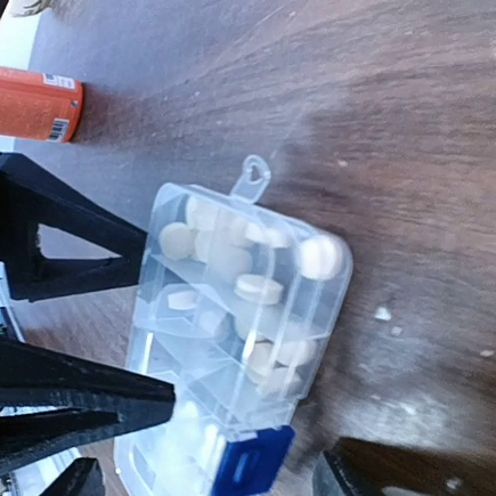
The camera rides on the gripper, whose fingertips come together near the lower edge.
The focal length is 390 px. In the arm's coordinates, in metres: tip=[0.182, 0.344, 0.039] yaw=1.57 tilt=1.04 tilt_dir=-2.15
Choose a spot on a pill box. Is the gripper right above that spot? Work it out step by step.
Pill box: pixel (241, 295)
Going straight down, the gripper lands at: (209, 477)
Error right in the picture ≈ 0.003 m
Error up in the picture ≈ 0.048 m
Picture right, in the arm's axes = (cos(yaw), sin(yaw)) = (cos(1.57), sin(1.57)) = (0.001, 1.000)
Picture up, in the arm's axes = (-sin(yaw), cos(yaw)) = (-1.000, 0.001)
Move = error right × picture right + error up × picture up = 0.003 × (0.001, 1.000) + 0.048 × (-1.000, 0.001) = (-0.048, 0.003) m
Target = tip + move = (0.182, 0.344) + (-0.048, 0.003) = (0.134, 0.347) m
Length of the move = √((-0.048)² + 0.003²) = 0.048 m
Lined up (within 0.02 m)? 0.048 ≥ 0.02, so no
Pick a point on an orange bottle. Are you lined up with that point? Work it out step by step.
Orange bottle: pixel (21, 103)
Going straight down, the gripper lands at: (209, 477)
Error right in the picture ≈ -0.177 m
Error up in the picture ≈ 0.187 m
Picture right, in the arm's axes = (cos(yaw), sin(yaw)) = (cos(1.57), sin(1.57)) = (0.001, 1.000)
Picture up, in the arm's axes = (-sin(yaw), cos(yaw)) = (-1.000, 0.001)
Move = error right × picture right + error up × picture up = -0.177 × (0.001, 1.000) + 0.187 × (-1.000, 0.001) = (-0.187, -0.177) m
Target = tip + move = (0.182, 0.344) + (-0.187, -0.177) = (-0.005, 0.167) m
Length of the move = √((-0.187)² + (-0.177)²) = 0.257 m
Lined up (within 0.02 m)? 0.257 ≥ 0.02, so no
